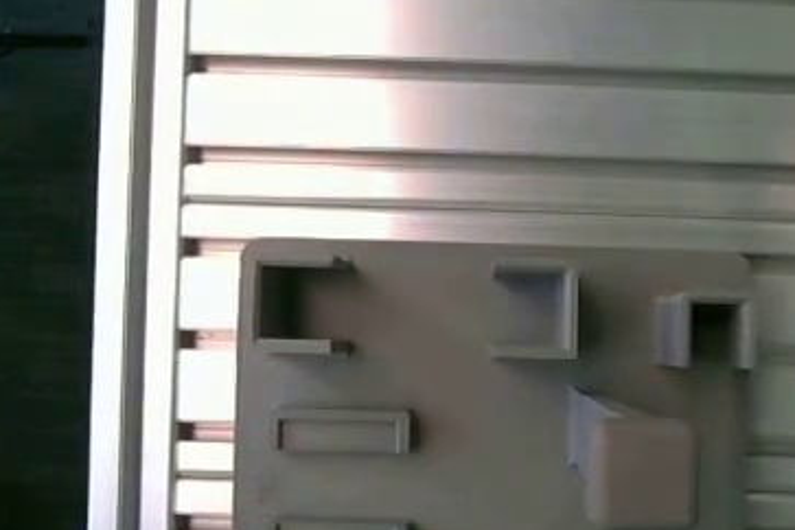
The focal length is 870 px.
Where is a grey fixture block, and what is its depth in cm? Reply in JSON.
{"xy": [631, 456], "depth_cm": 23.0}
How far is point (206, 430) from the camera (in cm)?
37.6
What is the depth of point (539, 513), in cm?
36.9
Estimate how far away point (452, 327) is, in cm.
36.9
